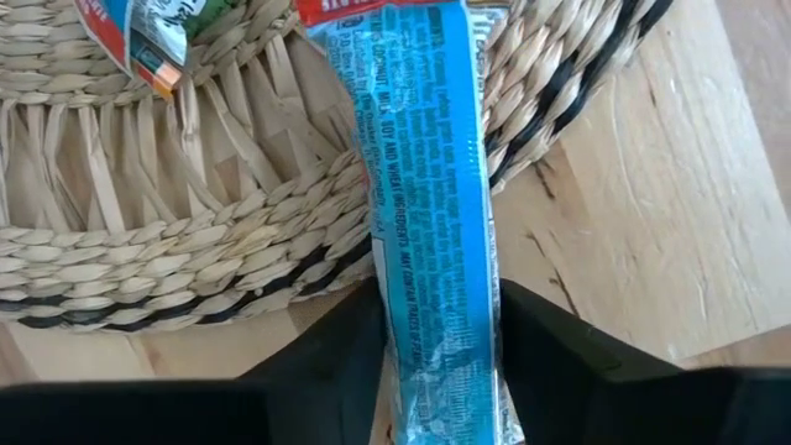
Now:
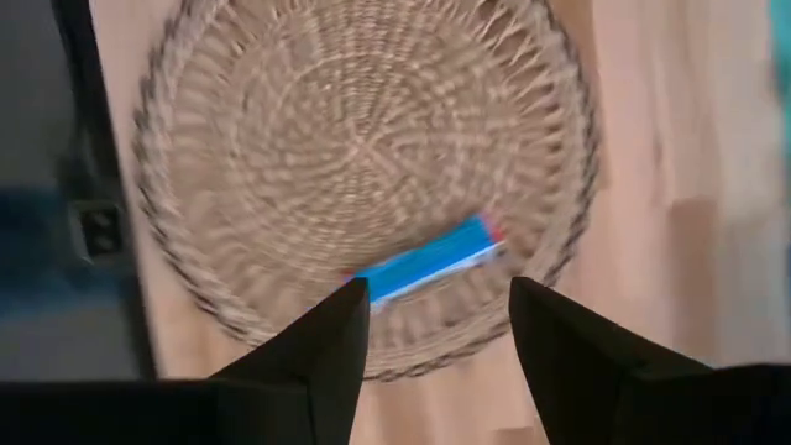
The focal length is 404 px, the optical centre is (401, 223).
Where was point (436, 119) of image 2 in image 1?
out of view
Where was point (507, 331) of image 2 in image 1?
[661, 14]
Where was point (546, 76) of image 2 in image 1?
out of view
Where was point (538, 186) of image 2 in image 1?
out of view
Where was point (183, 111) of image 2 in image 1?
out of view
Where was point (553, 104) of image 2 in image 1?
out of view
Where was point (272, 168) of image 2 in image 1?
out of view
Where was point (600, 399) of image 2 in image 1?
on the gripper
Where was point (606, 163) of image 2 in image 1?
out of view
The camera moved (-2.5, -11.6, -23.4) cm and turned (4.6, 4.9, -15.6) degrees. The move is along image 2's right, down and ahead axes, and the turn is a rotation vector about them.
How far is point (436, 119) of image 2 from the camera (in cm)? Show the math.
In image 1: out of view, so can't triangulate
Depth ≈ 32.3 cm
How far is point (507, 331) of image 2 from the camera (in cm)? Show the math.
In image 1: (661, 14)
Lens distortion: small
Without the rotation = (661, 14) rotated by (-4.6, -4.9, 15.6) degrees = (646, 129)
Parallax in y = 129 − 331 = -202 px
Pixels from centre = 129 − 223 = -94 px
Depth = (focal length × move down − pixels from centre × move ahead) / parallax = (404 × (-11.6) − (-94) × (-23.4)) / (-202) = (-4686.4 − 2199.6) / (-202) = -6886 / (-202) = 34.1 cm
